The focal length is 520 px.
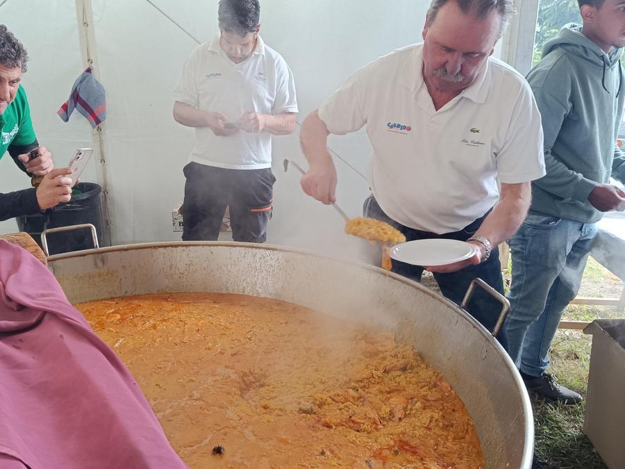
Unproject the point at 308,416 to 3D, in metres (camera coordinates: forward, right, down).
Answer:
(1.50, -0.01, 0.52)

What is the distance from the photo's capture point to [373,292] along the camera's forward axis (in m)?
1.99

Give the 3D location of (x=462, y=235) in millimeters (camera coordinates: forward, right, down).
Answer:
(2140, 605, 3)

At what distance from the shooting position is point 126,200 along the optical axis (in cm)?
443

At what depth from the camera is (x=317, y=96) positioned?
13.3 feet

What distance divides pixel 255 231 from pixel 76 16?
2.22 metres

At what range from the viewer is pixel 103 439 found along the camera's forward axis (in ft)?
3.13

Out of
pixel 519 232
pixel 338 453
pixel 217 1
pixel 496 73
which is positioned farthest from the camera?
pixel 217 1

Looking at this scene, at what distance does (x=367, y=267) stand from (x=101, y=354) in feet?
3.57

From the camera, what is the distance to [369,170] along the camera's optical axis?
2.30 m

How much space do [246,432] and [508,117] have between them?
1.40m

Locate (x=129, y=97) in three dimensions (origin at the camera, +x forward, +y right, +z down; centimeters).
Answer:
(417, -148, -111)

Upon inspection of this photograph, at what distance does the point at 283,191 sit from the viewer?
14.1ft

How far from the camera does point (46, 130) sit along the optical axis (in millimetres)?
4215

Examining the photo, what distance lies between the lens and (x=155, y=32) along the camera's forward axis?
4.00 meters

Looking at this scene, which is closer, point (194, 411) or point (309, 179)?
point (194, 411)

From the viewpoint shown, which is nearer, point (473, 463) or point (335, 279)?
point (473, 463)

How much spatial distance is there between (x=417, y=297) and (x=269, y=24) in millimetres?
2834

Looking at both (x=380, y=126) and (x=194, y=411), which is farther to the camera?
(x=380, y=126)

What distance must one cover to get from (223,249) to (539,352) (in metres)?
1.80

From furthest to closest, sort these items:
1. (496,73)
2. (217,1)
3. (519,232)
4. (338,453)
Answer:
(217,1)
(519,232)
(496,73)
(338,453)

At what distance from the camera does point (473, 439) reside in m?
1.47

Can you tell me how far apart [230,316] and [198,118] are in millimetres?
1599
